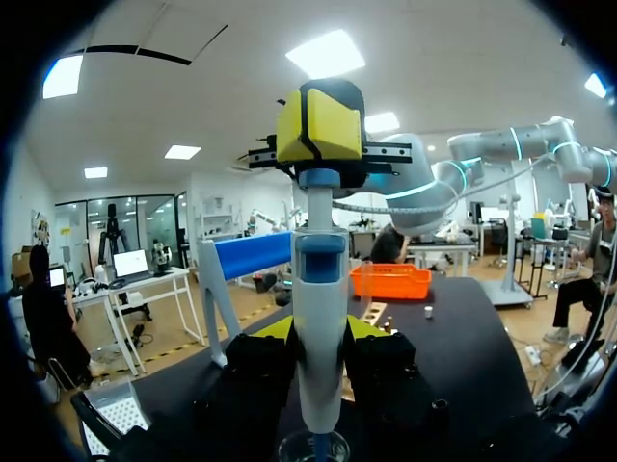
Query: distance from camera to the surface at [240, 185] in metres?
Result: 5.19 m
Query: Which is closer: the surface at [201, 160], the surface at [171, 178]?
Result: the surface at [201, 160]
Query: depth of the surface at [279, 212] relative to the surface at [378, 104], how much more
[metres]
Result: 4.06 m
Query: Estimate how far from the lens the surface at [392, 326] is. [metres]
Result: 0.48 m
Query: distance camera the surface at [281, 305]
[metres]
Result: 1.80 m
